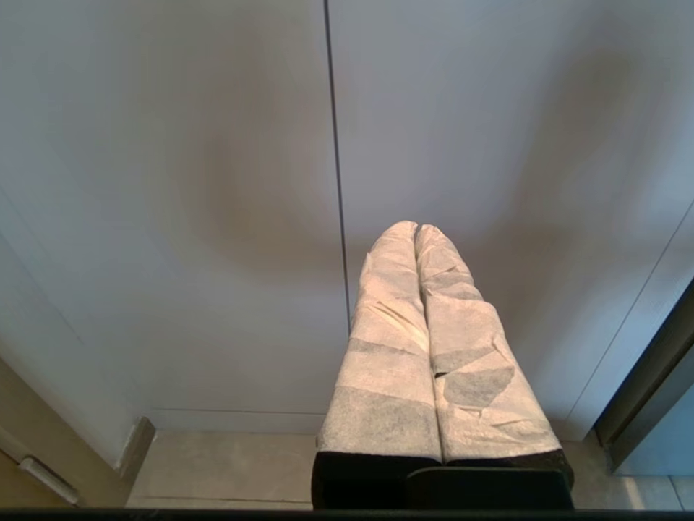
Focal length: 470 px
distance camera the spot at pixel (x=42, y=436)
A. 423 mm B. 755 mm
B
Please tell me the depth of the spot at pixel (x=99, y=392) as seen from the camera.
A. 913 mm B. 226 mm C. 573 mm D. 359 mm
A
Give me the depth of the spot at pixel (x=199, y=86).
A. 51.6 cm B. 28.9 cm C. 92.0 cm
A
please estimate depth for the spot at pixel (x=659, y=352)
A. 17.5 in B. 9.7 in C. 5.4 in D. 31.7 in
D
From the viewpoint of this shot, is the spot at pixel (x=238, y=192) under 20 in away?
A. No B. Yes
A
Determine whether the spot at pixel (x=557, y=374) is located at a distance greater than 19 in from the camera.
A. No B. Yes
B
